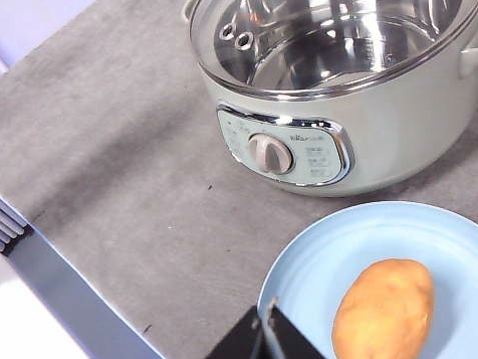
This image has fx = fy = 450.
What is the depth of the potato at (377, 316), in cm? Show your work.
True size ≈ 6.0 cm
Edge pixels: (342, 300), (426, 339)
Apparent size = √((426 − 342)² + (339 − 300)²) = 93 px
Depth = focal length × true size / apparent size = 450 × 6.0 / 93 = 29.0 cm
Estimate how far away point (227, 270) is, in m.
0.418
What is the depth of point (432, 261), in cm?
36.5
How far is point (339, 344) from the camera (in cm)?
30.7
